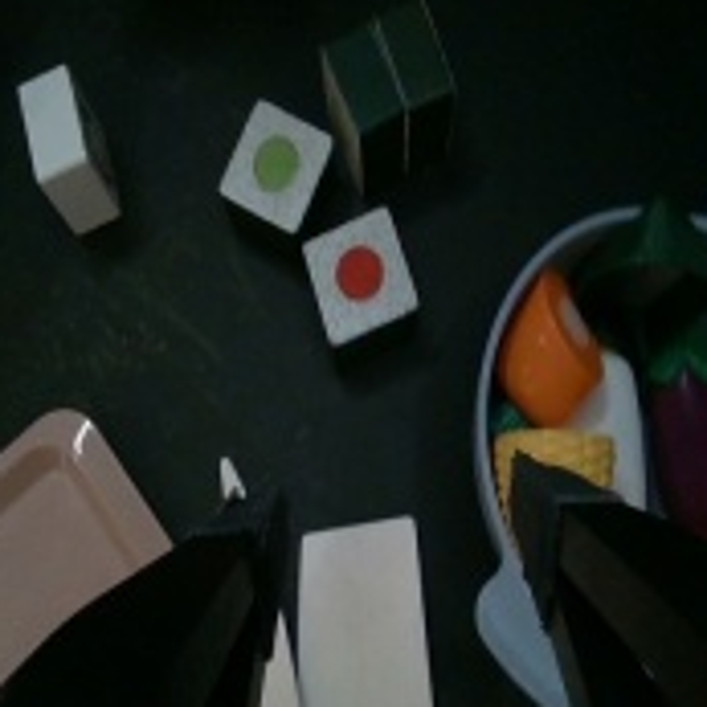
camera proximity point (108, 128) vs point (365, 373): point (365, 373)
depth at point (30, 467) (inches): 10.7
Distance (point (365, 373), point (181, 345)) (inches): 3.3
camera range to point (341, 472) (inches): 10.6
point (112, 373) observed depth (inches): 11.4
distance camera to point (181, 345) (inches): 11.4
